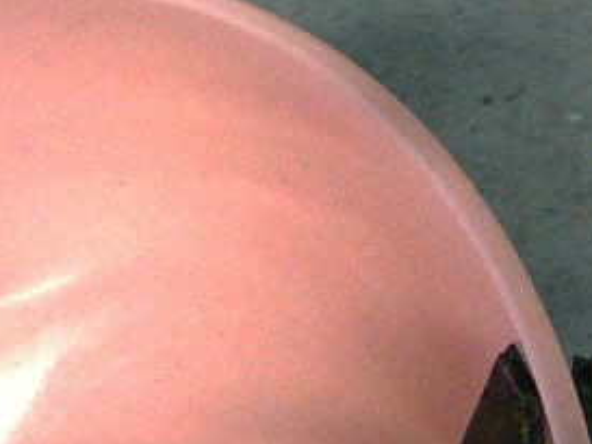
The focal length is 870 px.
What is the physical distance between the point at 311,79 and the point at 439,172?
0.018m

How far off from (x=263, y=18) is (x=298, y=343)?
61 mm

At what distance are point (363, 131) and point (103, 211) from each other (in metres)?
0.064

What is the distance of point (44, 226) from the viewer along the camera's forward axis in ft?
0.484

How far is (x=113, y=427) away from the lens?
0.486ft

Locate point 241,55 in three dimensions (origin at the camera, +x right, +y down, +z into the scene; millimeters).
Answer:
(-6, -19, 99)

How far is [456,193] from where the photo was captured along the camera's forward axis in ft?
0.274

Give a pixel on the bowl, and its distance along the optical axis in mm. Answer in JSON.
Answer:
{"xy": [81, 369], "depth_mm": 151}

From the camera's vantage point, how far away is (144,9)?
0.328ft

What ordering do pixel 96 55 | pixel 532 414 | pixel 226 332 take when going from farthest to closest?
pixel 226 332 → pixel 96 55 → pixel 532 414

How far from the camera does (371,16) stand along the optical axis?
31.0 cm

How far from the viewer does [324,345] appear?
0.443 ft

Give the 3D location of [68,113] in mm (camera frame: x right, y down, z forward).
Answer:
(-32, -16, 132)

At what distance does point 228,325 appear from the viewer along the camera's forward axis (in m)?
0.143

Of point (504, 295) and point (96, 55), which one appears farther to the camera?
point (96, 55)

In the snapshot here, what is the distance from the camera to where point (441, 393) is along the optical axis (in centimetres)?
12.3

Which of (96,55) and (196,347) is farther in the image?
(196,347)

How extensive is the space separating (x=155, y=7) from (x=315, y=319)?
57 mm
